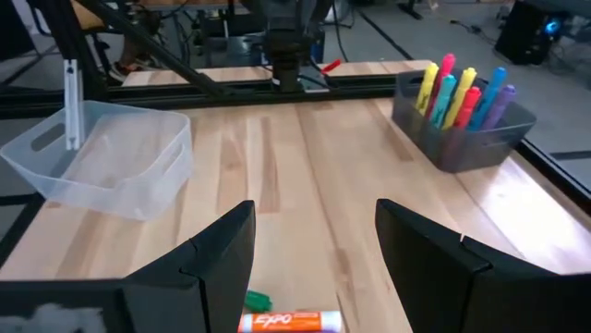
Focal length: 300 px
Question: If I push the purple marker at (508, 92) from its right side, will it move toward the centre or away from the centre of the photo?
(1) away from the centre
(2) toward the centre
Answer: 2

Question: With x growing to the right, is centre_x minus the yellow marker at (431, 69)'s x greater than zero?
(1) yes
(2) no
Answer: 2

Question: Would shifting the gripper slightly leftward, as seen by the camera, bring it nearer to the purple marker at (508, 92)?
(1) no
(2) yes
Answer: 1

